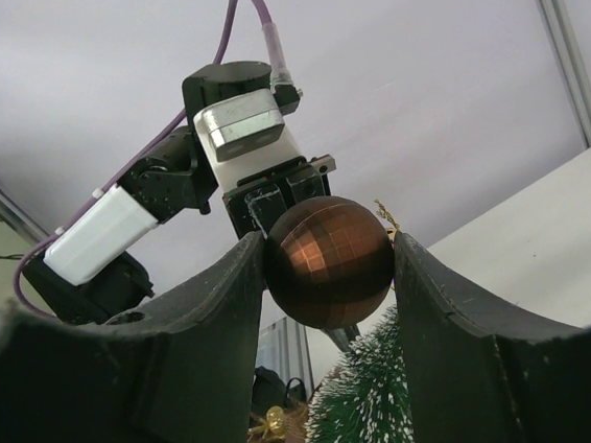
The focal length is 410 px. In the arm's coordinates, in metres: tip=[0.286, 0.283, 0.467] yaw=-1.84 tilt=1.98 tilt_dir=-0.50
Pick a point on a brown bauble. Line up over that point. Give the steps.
Brown bauble: pixel (327, 252)
Where the gripper would land: (330, 241)
Offset right in the image ≈ 0.002 m
Offset up in the image ≈ -0.015 m
Image right, in the arm's axes = (cos(yaw), sin(yaw)) = (cos(-1.84), sin(-1.84)) = (-0.266, -0.964)
Image up, in the arm's axes = (-sin(yaw), cos(yaw)) = (0.964, -0.266)
Move = offset right * image right + offset up * image up = 0.002 * (-0.266, -0.964) + (-0.015) * (0.964, -0.266) = (-0.015, 0.002) m
Target = tip + move = (0.286, 0.283) + (-0.015, 0.002) = (0.271, 0.285) m
Distance to move = sqrt((-0.015)^2 + 0.002^2) = 0.015 m
Lined up before the move (within 0.02 m)? 0.015 < 0.02, so yes
